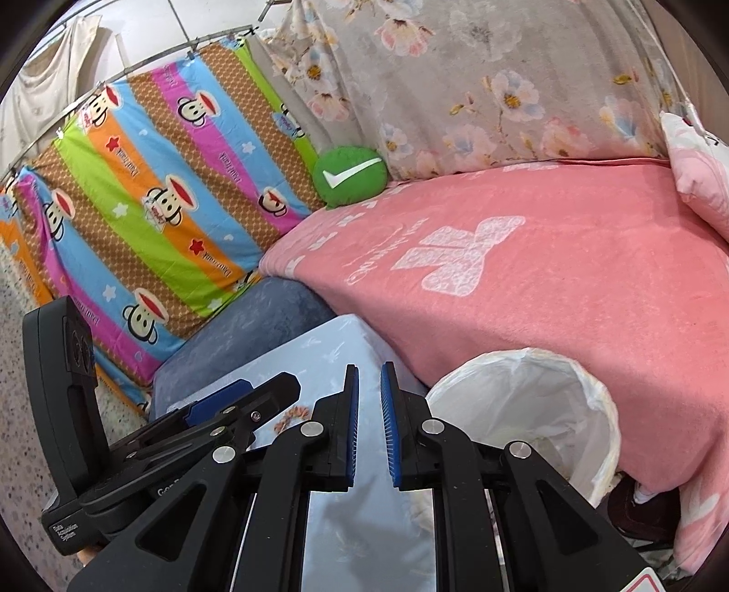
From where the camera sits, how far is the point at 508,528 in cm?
4.8

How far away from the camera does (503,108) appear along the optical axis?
63.0cm

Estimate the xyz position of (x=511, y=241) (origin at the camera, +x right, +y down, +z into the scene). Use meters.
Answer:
(0.274, -0.124, 0.476)

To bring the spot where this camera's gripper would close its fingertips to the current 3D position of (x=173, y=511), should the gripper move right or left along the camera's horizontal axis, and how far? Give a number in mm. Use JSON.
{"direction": "left", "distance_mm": 49}

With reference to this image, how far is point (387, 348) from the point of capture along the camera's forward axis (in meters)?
0.57

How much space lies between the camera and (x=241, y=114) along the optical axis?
94.6 centimetres

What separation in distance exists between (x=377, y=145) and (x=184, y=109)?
893 millimetres

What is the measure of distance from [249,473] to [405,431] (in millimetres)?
48

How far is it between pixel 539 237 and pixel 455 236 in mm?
190

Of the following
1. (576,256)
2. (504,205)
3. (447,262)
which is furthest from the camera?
(504,205)

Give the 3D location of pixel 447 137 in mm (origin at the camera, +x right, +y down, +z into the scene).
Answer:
(294, -617, 869)

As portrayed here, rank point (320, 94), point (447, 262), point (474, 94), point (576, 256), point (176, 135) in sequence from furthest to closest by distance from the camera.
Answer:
point (320, 94) > point (176, 135) > point (474, 94) > point (447, 262) > point (576, 256)

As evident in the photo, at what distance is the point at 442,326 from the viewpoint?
44.1 cm

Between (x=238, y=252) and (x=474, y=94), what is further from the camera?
(x=238, y=252)

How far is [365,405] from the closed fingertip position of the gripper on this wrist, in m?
0.29

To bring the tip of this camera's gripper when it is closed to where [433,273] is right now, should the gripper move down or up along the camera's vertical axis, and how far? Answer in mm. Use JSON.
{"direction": "up", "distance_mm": 96}

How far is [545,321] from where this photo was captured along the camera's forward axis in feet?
1.03

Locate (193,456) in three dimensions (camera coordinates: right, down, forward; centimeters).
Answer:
(-6.4, 5.5, 7.9)

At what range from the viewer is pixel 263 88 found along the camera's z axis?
3.147 ft

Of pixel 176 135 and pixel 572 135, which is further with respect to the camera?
pixel 176 135

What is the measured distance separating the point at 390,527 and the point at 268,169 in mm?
1300

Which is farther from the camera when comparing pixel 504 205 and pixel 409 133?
pixel 409 133

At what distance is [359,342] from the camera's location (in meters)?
0.53

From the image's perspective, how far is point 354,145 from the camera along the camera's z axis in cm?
121.6

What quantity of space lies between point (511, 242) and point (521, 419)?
31.9 centimetres

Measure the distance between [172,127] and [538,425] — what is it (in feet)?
4.75

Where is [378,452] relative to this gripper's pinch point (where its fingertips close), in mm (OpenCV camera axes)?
(14, 150, 198)
